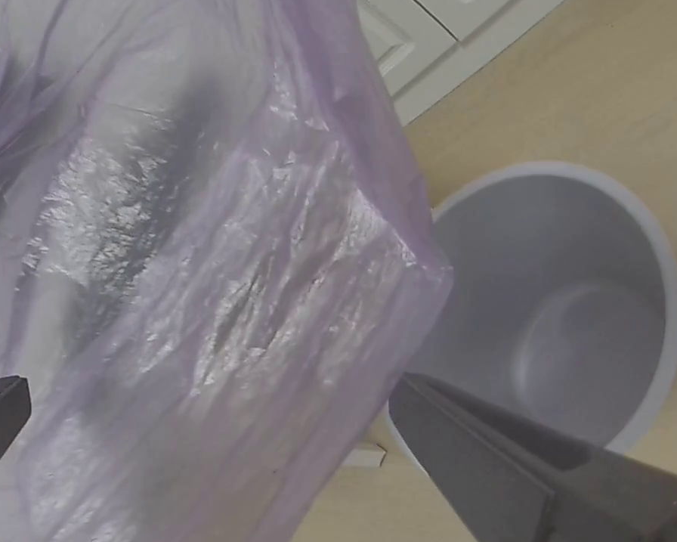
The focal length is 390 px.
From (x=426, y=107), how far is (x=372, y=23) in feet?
0.725

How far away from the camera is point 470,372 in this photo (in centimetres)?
41.0

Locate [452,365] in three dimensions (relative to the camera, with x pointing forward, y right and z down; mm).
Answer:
(392, 111, 90)

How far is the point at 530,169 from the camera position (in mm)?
289

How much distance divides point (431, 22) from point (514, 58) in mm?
157

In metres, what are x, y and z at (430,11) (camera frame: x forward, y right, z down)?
(0.537, 0.165, -0.378)

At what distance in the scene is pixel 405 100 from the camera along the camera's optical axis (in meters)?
0.704

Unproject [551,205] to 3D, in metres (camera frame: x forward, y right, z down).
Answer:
(0.321, 0.176, -0.045)

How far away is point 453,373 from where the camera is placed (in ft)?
1.276

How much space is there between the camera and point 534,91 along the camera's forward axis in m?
0.560

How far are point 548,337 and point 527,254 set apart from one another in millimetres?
125

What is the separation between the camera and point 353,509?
0.582 m

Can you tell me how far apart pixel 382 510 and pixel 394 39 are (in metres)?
0.695

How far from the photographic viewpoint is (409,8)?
0.528 meters

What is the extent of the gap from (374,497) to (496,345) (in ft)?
0.957

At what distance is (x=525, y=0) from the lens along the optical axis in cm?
53.3

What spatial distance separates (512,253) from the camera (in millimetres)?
394

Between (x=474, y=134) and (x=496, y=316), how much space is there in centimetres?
32.8
